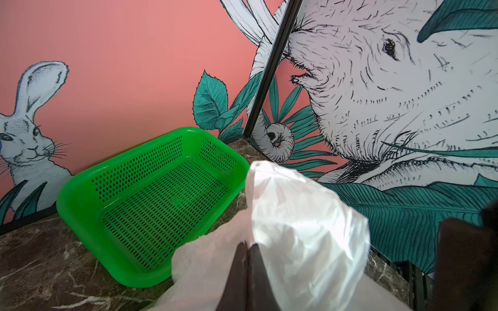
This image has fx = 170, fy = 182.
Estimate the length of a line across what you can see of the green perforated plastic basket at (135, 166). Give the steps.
Physical size ≈ 38.6 cm
Opposite edges: (95, 256), (202, 129)
Apparent size = sqrt((202 - 95)^2 + (256 - 129)^2) = 166 px
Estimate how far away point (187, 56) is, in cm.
44.9
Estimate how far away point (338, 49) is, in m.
0.543
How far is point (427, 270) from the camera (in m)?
0.545
